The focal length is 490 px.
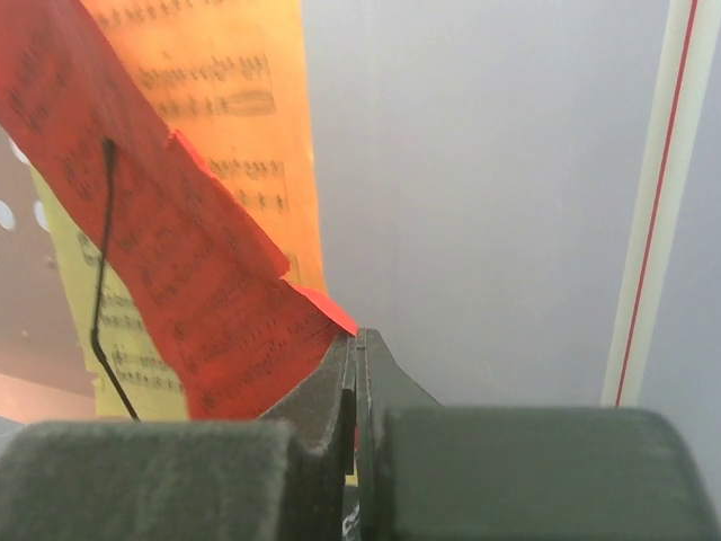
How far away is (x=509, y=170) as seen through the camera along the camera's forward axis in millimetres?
508

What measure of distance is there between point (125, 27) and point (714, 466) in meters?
0.58

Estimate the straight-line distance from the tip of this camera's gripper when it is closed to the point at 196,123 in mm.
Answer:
100

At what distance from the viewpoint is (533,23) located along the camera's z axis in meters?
0.45

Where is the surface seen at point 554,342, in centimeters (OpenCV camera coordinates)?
(21.5, 7.9, 53.5)

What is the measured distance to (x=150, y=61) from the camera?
17.8 centimetres

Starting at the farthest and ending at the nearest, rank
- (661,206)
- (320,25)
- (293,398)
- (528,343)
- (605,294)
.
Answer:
(320,25)
(528,343)
(605,294)
(661,206)
(293,398)

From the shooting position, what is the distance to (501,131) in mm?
501

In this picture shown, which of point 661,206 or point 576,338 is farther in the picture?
point 576,338

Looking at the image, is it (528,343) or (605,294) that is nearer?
(605,294)

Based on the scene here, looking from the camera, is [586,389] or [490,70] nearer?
[490,70]

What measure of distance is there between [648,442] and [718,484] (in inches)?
22.79

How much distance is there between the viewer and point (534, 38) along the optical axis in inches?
17.72

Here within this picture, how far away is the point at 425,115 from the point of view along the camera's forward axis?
556mm

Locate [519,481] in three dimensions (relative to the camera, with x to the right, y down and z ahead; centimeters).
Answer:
(1.0, 1.4, 3.1)

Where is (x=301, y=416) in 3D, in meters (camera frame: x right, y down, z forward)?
(-0.010, 0.024, 0.080)

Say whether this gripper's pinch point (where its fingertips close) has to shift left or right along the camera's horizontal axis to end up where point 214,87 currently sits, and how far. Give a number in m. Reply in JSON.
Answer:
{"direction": "left", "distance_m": 0.051}

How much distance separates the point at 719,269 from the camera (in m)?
0.41

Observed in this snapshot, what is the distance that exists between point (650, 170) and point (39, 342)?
0.44m

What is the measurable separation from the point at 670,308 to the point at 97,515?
20.46 inches

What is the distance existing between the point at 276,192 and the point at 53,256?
0.705 feet

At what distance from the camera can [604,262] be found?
465mm

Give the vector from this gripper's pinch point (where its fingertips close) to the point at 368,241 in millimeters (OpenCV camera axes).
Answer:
(13, -62, 553)

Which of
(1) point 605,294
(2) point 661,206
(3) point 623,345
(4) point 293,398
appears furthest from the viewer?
(1) point 605,294

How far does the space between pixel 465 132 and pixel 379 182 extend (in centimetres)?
15.0

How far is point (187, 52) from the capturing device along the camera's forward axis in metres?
0.17

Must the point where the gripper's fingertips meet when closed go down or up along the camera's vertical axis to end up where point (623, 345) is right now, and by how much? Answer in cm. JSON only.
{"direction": "down", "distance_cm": 3.5}
